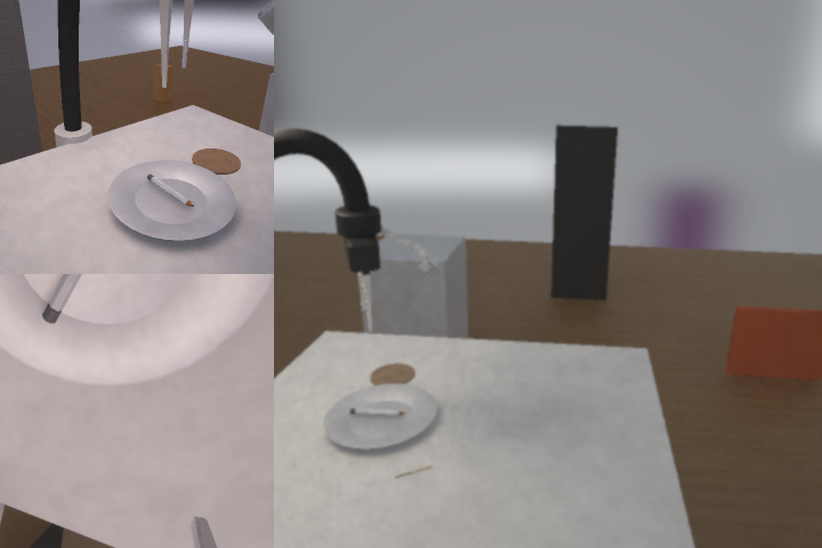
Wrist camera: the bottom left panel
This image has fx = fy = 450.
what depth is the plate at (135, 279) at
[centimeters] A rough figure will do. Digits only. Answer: 31
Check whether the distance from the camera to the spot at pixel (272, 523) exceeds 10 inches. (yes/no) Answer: Yes.
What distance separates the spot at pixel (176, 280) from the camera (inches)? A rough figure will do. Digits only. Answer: 12
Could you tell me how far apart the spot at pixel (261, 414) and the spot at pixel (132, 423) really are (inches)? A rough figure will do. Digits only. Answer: 4
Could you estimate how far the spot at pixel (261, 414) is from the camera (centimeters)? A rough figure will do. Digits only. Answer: 39
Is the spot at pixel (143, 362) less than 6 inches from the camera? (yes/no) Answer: No.
